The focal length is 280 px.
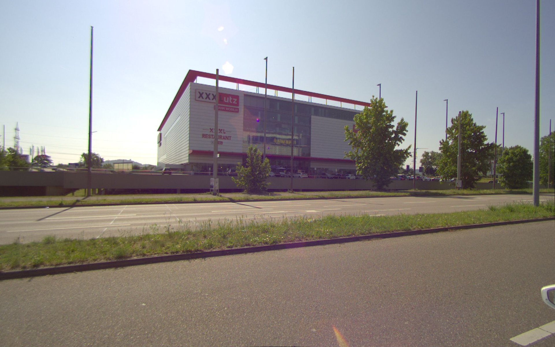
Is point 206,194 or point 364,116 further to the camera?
point 364,116

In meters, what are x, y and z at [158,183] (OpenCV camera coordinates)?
(-11.25, 0.68, 26.36)

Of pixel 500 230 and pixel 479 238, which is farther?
pixel 500 230

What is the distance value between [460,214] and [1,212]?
18.1 metres

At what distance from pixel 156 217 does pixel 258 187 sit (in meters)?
16.0

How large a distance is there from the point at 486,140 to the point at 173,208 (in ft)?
134

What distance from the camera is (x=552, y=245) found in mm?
5957

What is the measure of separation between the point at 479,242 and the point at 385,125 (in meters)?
26.8

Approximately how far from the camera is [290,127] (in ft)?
87.4

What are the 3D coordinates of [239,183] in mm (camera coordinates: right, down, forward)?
(-3701, 657, 25977)

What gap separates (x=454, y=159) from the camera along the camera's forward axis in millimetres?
39340

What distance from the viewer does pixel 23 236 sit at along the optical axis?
684 centimetres

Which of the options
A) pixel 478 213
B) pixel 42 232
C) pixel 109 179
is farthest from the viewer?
pixel 109 179

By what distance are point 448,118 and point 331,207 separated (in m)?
34.9

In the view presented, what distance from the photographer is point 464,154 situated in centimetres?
3869

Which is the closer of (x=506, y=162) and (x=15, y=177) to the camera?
(x=15, y=177)

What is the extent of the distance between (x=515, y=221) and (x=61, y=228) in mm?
13345

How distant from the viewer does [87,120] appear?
1971 centimetres

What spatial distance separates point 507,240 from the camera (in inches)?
256

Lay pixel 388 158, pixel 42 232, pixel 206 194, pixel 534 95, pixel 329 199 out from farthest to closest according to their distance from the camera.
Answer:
1. pixel 388 158
2. pixel 206 194
3. pixel 329 199
4. pixel 534 95
5. pixel 42 232

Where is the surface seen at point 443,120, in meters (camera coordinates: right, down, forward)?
(26.97, -8.73, 46.70)

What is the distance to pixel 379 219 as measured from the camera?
792 cm

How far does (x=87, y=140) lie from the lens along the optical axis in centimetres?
1970
